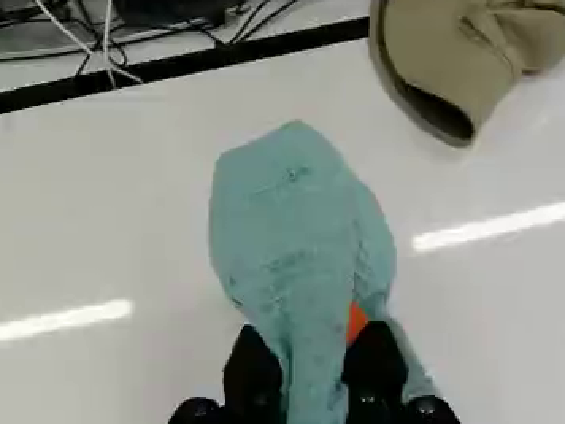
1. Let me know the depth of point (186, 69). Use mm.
444 millimetres.
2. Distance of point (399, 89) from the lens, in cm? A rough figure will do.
38 centimetres.
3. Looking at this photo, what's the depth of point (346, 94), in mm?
387 millimetres.
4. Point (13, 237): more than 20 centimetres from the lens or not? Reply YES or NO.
YES.
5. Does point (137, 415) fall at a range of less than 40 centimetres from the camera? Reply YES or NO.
YES.
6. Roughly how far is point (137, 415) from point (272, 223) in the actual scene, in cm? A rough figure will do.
21 centimetres.
